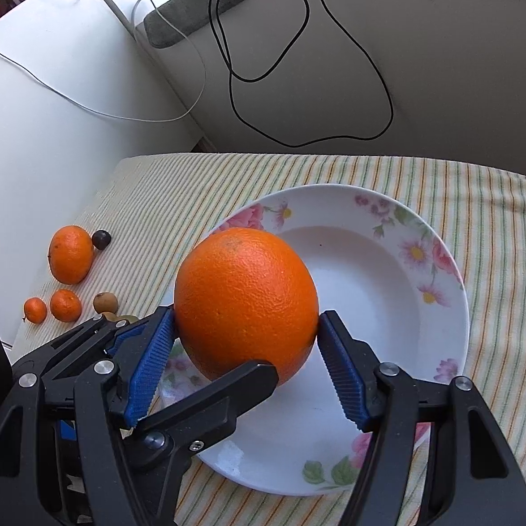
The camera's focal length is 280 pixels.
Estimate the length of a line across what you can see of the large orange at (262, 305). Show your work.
Physical size: about 5.9 cm
Edges: (174, 300), (318, 309)
Size in pixels = sqrt((318 - 174)^2 + (309 - 300)^2) = 144 px
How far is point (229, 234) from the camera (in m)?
0.11
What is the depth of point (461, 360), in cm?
8.2
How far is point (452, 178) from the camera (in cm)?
15.9
